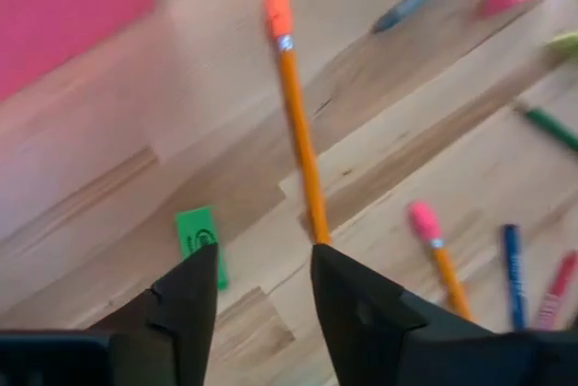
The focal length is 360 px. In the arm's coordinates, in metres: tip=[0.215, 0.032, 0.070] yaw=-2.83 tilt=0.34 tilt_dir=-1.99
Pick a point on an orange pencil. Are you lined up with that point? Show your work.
Orange pencil: pixel (299, 142)
Spot straight below the gripper: (219, 218)
Offset right in the picture ≈ 0.047 m
Offset up in the picture ≈ 0.043 m
Picture right, in the arm's axes = (cos(yaw), sin(yaw)) = (cos(-2.83), sin(-2.83)) = (-0.952, -0.307)
Picture up, in the arm's axes = (-sin(yaw), cos(yaw)) = (0.307, -0.952)
Move = offset right * picture right + offset up * picture up = 0.047 * (-0.952, -0.307) + 0.043 * (0.307, -0.952) = (-0.032, -0.055) m
New position = tip + move = (0.215, 0.032) + (-0.032, -0.055) = (0.183, -0.023) m
Length of the move = sqrt((-0.032)^2 + (-0.055)^2) = 0.064 m
Lined up (within 0.02 m)? 0.064 >= 0.02, so no
